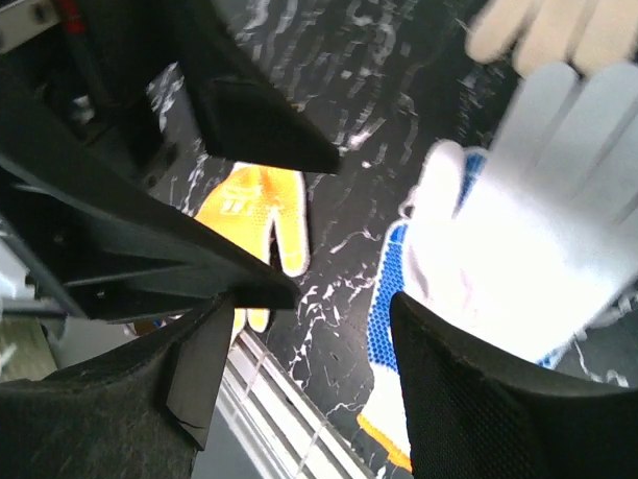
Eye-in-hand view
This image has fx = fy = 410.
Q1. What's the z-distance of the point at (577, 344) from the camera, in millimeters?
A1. That's 226 mm.

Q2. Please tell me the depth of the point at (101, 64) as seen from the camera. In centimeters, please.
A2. Roughly 14.9 cm from the viewpoint.

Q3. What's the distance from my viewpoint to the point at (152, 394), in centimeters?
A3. The depth is 7.4 cm.

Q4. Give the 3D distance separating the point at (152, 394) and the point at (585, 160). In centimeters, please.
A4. Looks like 25.0 cm.

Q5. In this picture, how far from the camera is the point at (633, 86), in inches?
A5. Approximately 8.6 in.

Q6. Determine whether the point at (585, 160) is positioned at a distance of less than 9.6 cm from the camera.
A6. no

